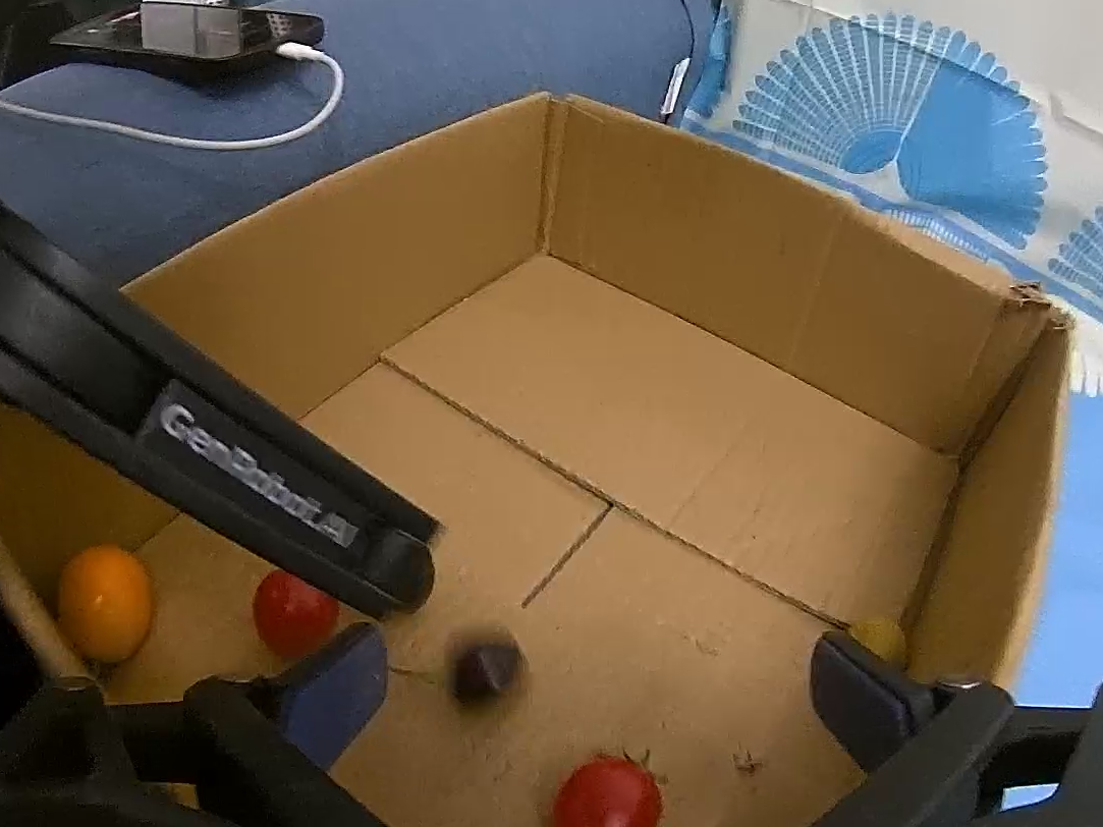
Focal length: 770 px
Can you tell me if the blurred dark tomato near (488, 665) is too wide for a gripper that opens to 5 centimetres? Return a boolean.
False
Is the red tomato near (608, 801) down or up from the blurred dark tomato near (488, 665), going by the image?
down
